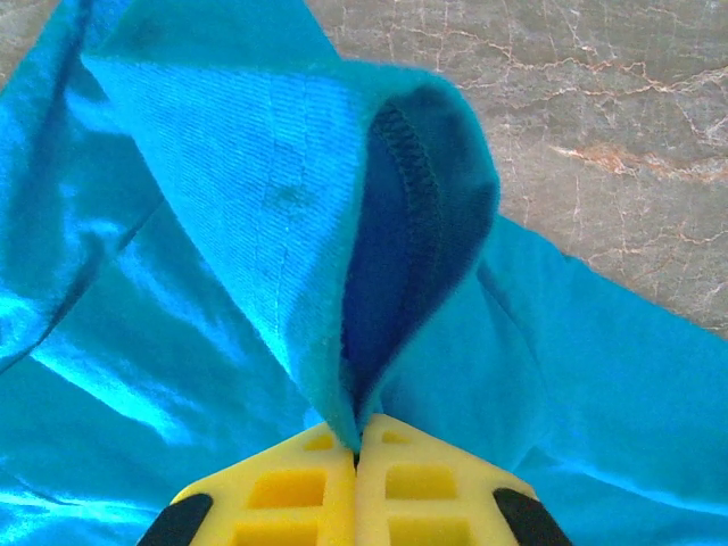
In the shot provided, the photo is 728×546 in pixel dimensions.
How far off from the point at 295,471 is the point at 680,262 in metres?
0.200

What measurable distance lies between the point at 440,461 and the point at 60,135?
160mm

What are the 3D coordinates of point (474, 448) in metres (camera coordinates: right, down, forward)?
(0.049, 0.073, 0.186)

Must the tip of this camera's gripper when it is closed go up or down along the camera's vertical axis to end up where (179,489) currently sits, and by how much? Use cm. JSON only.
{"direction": "down", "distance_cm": 5.3}

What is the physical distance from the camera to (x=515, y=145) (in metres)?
0.174

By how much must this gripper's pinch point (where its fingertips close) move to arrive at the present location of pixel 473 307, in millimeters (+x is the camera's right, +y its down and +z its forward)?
(46, -21, 88)

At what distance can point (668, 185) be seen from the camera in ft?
0.610

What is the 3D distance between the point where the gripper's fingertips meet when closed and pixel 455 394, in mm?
98

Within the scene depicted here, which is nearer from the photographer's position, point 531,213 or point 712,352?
point 531,213

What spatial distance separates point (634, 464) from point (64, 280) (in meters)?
0.250

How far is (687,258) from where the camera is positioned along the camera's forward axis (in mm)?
196

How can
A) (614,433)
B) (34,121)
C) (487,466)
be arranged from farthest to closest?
1. (614,433)
2. (34,121)
3. (487,466)

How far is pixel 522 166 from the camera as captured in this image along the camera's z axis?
0.579ft

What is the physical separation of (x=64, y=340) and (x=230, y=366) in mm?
60

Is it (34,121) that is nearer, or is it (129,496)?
(34,121)

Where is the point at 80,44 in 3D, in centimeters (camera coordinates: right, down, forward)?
(-9.1, -7.5, 14.5)

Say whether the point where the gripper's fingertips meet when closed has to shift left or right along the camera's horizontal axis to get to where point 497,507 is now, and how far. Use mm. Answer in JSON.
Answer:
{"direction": "right", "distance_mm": 17}

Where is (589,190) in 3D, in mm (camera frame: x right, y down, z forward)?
(95, -34, 182)

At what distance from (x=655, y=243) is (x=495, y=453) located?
0.373 ft

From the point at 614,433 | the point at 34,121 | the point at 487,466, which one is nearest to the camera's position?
the point at 487,466

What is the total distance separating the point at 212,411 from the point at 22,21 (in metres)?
0.149

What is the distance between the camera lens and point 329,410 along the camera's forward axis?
0.076m

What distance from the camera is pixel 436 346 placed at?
0.179 metres

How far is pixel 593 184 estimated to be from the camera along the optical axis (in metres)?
0.182

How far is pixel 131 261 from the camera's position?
16.2cm

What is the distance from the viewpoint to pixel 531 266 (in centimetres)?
18.4

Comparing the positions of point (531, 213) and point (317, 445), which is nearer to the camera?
point (317, 445)
